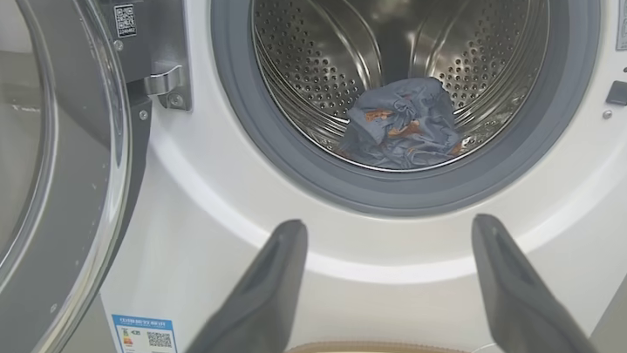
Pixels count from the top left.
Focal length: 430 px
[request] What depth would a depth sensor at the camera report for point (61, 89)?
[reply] 0.243m
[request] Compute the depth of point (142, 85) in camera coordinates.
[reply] 0.348m
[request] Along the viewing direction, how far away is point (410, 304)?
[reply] 0.471m
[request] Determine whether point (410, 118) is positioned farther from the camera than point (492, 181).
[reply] yes
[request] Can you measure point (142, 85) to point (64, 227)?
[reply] 0.128m
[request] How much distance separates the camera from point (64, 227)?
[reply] 0.264m
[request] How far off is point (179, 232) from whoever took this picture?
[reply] 0.449m
